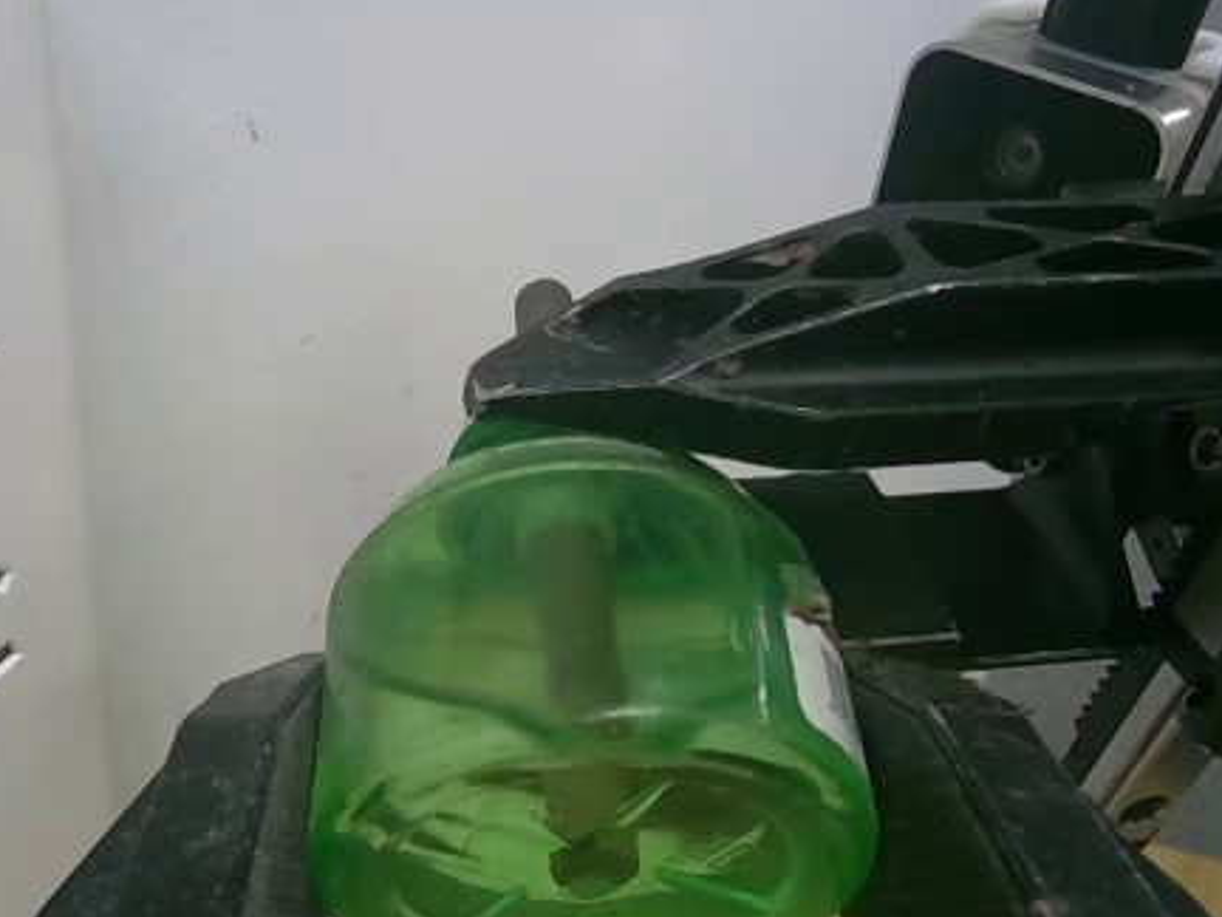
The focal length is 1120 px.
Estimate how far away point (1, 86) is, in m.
0.147
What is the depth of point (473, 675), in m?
0.075
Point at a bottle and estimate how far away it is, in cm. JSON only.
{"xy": [589, 759], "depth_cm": 7.1}
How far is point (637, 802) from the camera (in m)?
0.074
